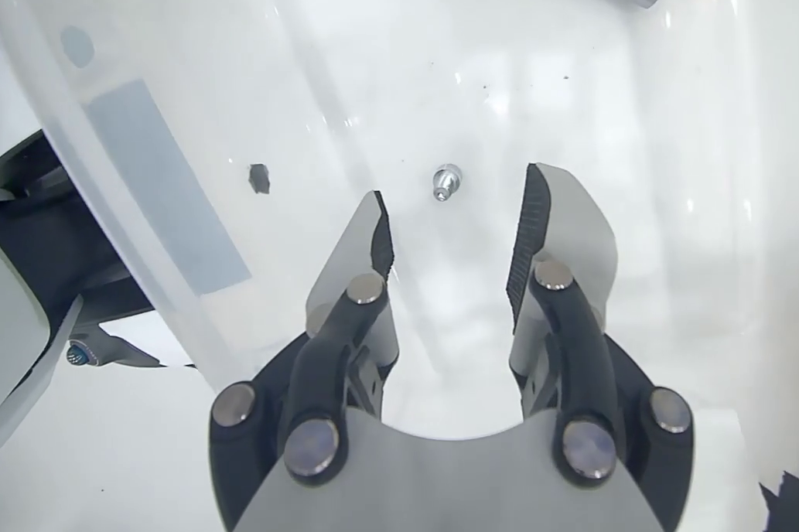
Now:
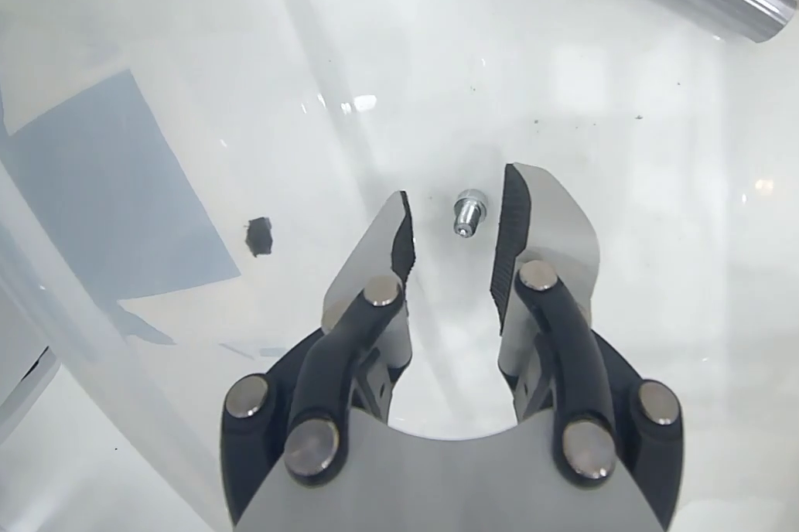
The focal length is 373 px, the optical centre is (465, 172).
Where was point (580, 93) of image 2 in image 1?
[517, 61]
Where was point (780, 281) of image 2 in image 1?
[700, 213]
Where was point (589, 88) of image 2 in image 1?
[523, 56]
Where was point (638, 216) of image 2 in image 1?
[575, 163]
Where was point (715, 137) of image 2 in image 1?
[628, 90]
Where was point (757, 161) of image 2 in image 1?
[665, 108]
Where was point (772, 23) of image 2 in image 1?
out of view
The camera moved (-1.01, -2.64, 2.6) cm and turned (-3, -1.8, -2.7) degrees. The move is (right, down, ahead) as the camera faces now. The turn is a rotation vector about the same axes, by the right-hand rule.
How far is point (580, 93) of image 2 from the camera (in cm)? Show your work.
Same point in image 1: (517, 61)
Lens distortion: small
With the camera's turn undone = (517, 61) rotated by (3, 1.8, 2.7) degrees = (536, 42)
Shift in y = 42 - 93 = -51 px
Pixels from centre = 42 - 172 = -130 px
Depth = (focal length * move down - pixels from centre * move ahead) / shift = (373 * (-2.64) - (-130) * 2.6) / (-51) = (-984.72 - (-338)) / (-51) = -646.72 / (-51) = 12.7 cm
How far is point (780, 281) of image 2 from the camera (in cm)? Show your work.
Same point in image 1: (700, 213)
Lens distortion: too large to triangulate
Estimated depth ~ 13.8 cm
